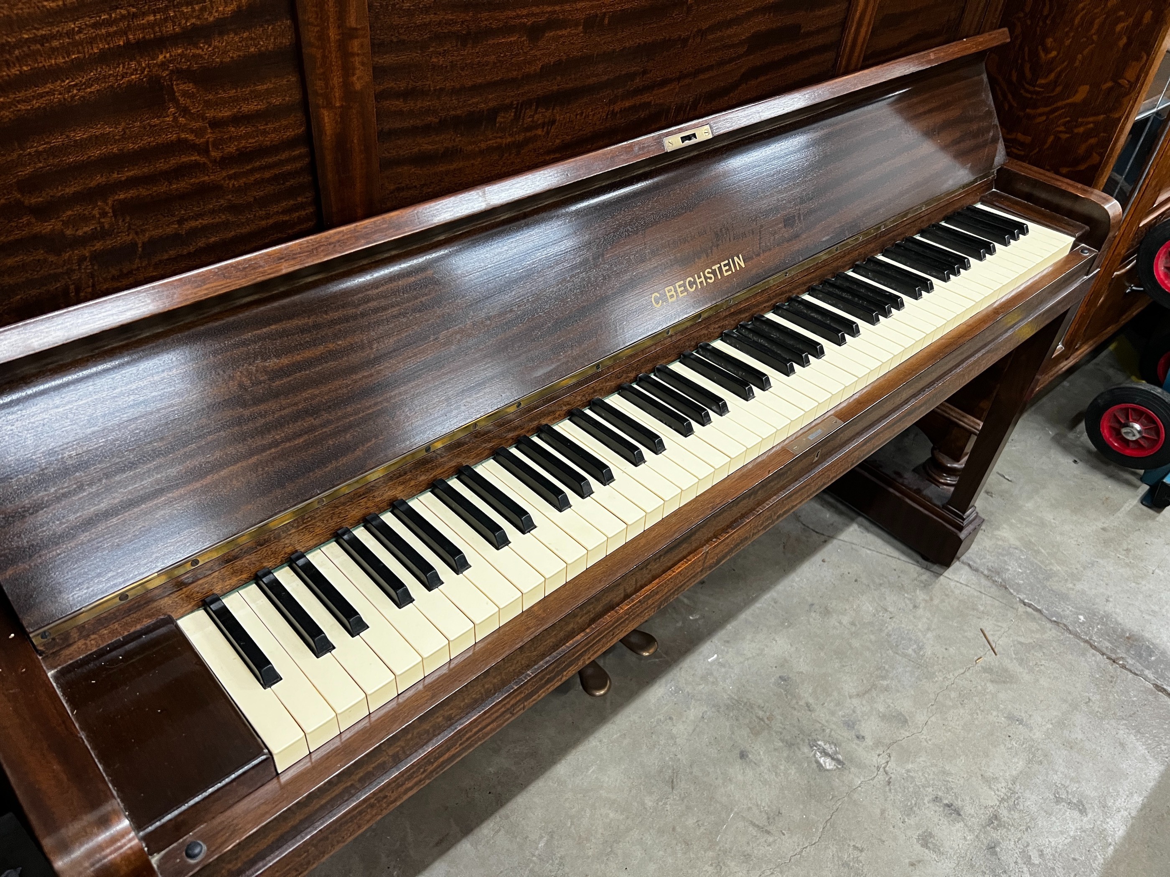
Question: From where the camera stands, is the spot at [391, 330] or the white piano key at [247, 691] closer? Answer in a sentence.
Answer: Of the spot at [391, 330] and the white piano key at [247, 691], the lower depth value goes to the white piano key at [247, 691].

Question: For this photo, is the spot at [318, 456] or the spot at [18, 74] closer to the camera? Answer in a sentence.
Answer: Of the spot at [318, 456] and the spot at [18, 74], the shallower in depth is the spot at [18, 74].

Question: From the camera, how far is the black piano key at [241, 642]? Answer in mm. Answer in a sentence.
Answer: The black piano key at [241, 642] lies at roughly 868 mm from the camera.

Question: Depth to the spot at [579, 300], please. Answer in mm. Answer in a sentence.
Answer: The spot at [579, 300] appears at a camera distance of 1112 mm.

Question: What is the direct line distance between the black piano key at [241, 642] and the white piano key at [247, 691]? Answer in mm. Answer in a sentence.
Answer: The distance of the black piano key at [241, 642] from the white piano key at [247, 691] is about 39 mm.

